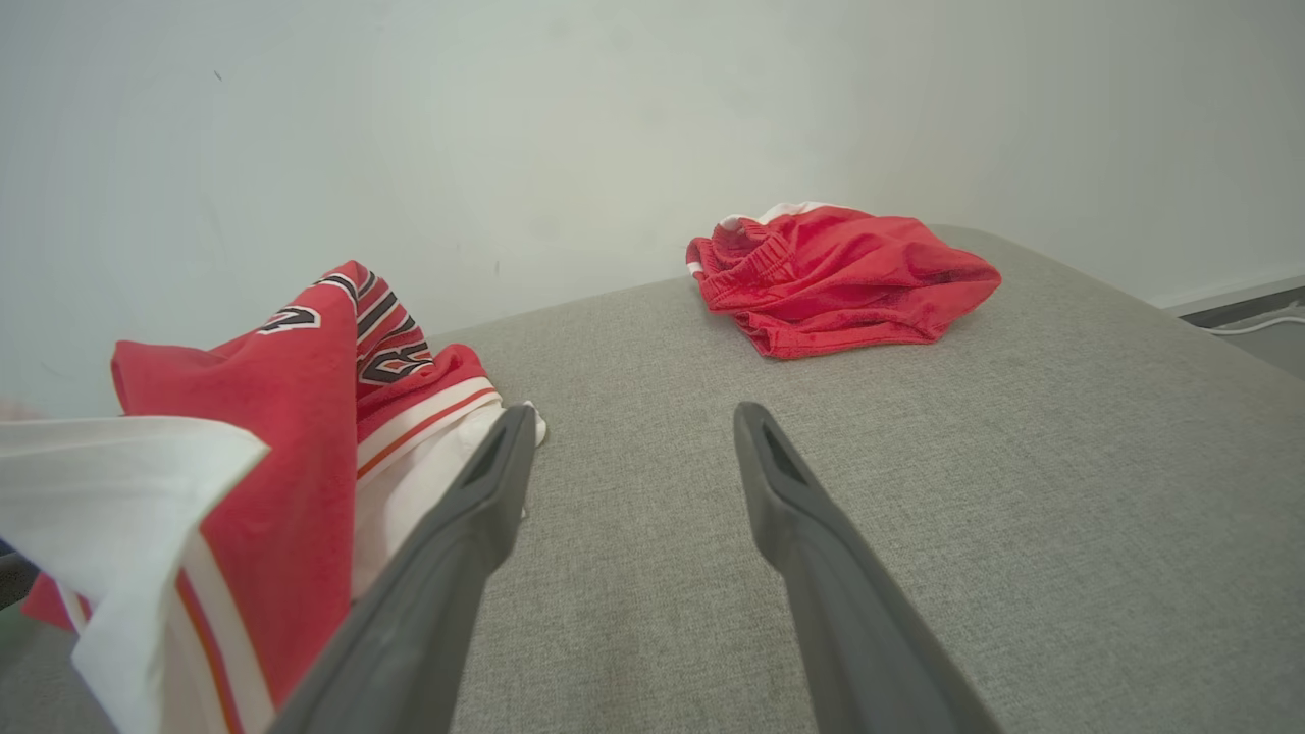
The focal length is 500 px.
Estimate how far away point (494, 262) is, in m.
0.54
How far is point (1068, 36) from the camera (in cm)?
47.7
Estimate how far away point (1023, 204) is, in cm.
56.6
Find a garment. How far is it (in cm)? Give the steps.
Location: (831, 278)
Opposite edges: (700, 290), (982, 259)
Size in pixels = √((982 - 700)² + (290 - 259)²) = 284 px
Actual size ≈ 15.2 cm
Depth = focal length × actual size / size in pixels = 500 × 15.2 / 284 = 26.8 cm
